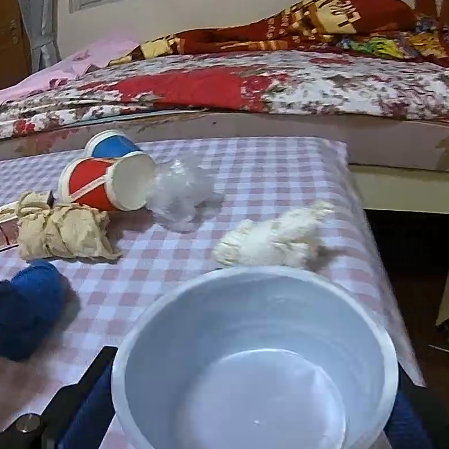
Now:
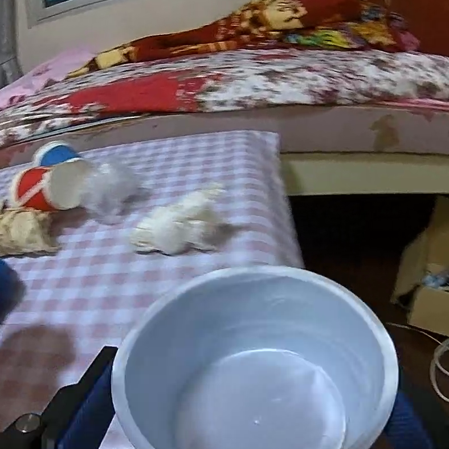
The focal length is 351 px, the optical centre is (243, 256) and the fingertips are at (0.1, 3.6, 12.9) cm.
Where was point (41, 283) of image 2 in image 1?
[102, 297]
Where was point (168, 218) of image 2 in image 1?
[267, 237]
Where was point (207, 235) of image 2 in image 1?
[308, 260]
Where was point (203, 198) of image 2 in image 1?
[310, 217]
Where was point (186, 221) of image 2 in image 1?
[288, 243]
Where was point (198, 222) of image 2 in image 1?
[301, 245]
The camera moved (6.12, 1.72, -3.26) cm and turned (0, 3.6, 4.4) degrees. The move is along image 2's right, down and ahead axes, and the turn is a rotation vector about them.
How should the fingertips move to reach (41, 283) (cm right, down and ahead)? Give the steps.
Same point in image 1: (102, 297)
Lens distortion: too large to triangulate
Depth ≈ 28.5 cm
Right of the camera ≈ -18.7 cm
Down from the camera ≈ 2.5 cm
Offset = (right, down, depth) - fingertips = (-18.7, 2.5, 28.5) - (0.1, 3.6, 12.9) = (-18.8, -1.1, 15.6) cm
Between the fingers? no
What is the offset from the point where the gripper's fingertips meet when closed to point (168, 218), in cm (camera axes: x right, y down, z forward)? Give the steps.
Same point in image 1: (267, 237)
Lens distortion: small
Without the rotation = (267, 237) rotated by (0, -3.6, -4.4) degrees = (243, 236)
Parallax in x = 243 - 168 = 75 px
Pixels from centre = 243 - 243 = 0 px
Depth = (focal length × move right - pixels from centre × move ahead) / parallax = (351 × 6.12 - 0 × (-3.26)) / 75 = (2148.12 - 0) / 75 = 2148.12 / 75 = 28.6 cm
Right of the camera ≈ -6.3 cm
Down from the camera ≈ -3.2 cm
Offset = (right, down, depth) - fingertips = (-6.3, -3.2, 28.6) - (0.1, 3.6, 12.9) = (-6.4, -6.8, 15.7) cm
Between the fingers? no
